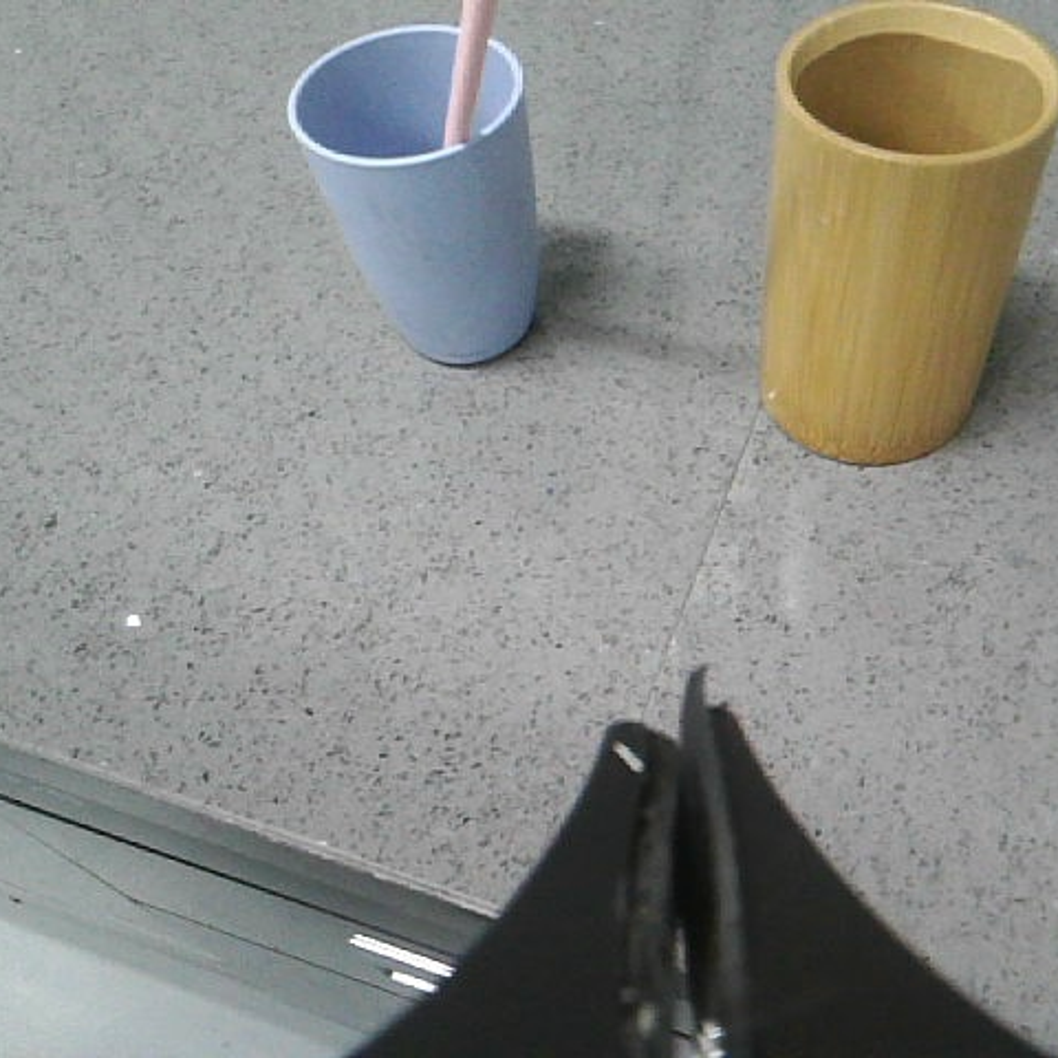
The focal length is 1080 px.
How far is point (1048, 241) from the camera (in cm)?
46.1
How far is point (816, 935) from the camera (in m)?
0.074
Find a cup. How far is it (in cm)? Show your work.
Pixel: (422, 197)
Opposite edges: (343, 230), (530, 159)
Size in pixels = √((530 − 343)² + (230 − 159)²) = 200 px
Physical size ≈ 6.9 cm
Depth = focal length × physical size / size in pixels = 1080 × 6.9 / 200 = 37.3 cm
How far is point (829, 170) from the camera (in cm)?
30.4
